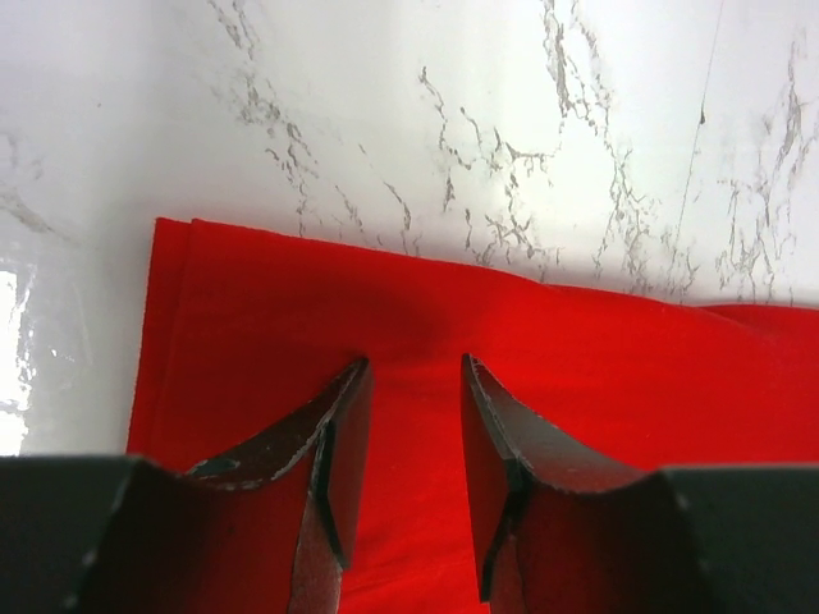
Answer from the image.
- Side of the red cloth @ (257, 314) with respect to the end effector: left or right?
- Easy: left.
